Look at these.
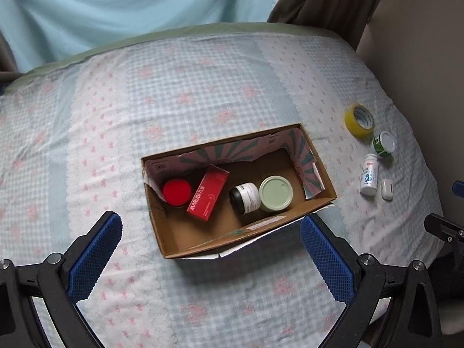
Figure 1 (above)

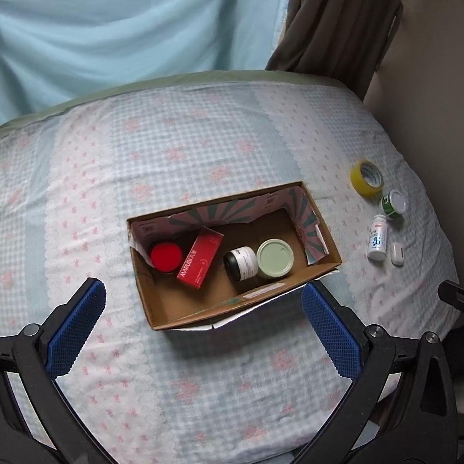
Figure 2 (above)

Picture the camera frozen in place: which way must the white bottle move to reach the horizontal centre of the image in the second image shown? left
